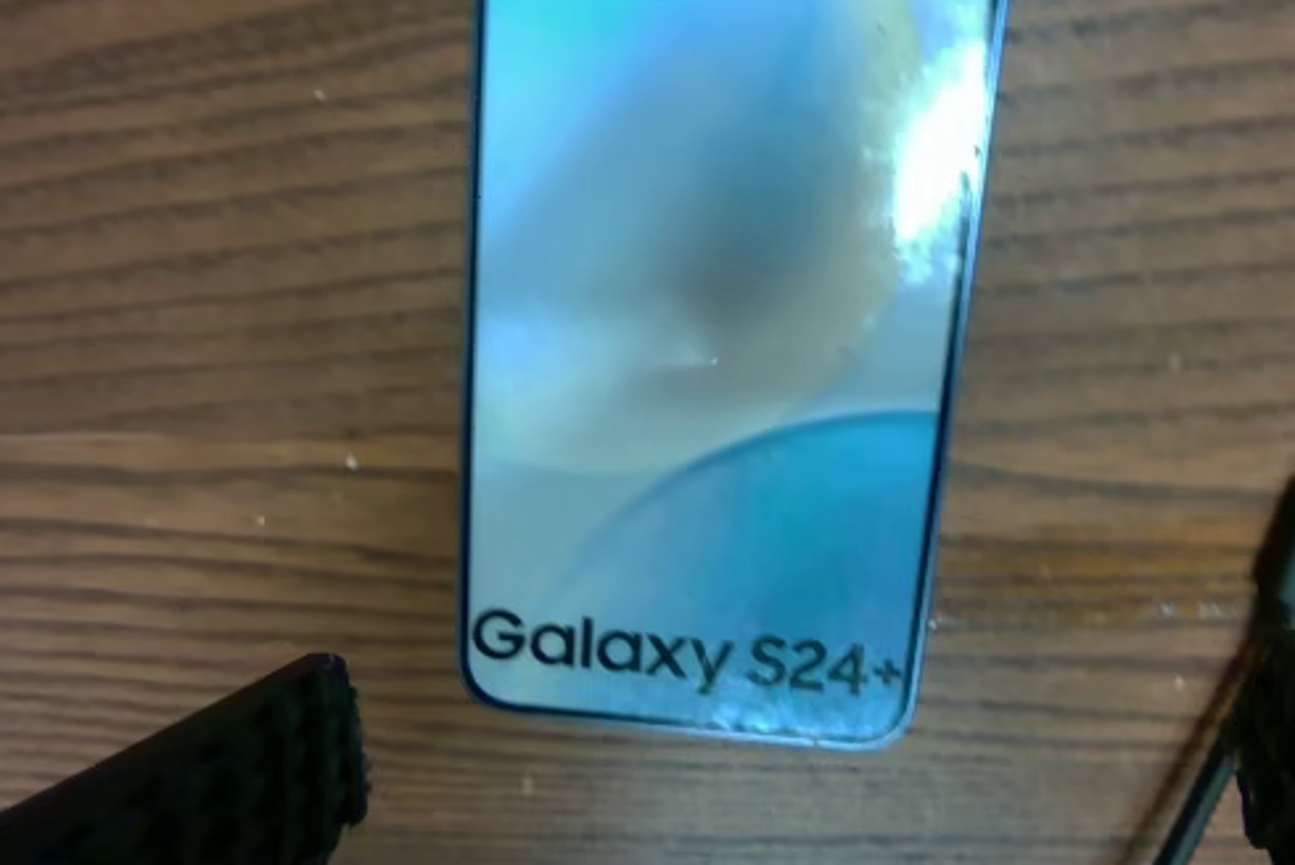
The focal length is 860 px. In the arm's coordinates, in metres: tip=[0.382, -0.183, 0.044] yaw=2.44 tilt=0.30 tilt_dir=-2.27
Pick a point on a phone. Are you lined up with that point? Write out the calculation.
Phone: at (738, 67)
Where the gripper would land: (768, 576)
Error right in the picture ≈ -0.005 m
Error up in the picture ≈ 0.076 m
Picture right, in the arm's axes = (cos(yaw), sin(yaw)) = (cos(2.44), sin(2.44)) = (-0.764, 0.645)
Picture up, in the arm's axes = (-sin(yaw), cos(yaw)) = (-0.645, -0.764)
Move = error right × picture right + error up × picture up = -0.005 × (-0.764, 0.645) + 0.076 × (-0.645, -0.764) = (-0.045, -0.061) m
New position = tip + move = (0.382, -0.183) + (-0.045, -0.061) = (0.337, -0.244) m
Length of the move = √((-0.045)² + (-0.061)²) = 0.076 m
Lined up (within 0.02 m)? 0.076 ≥ 0.02, so no
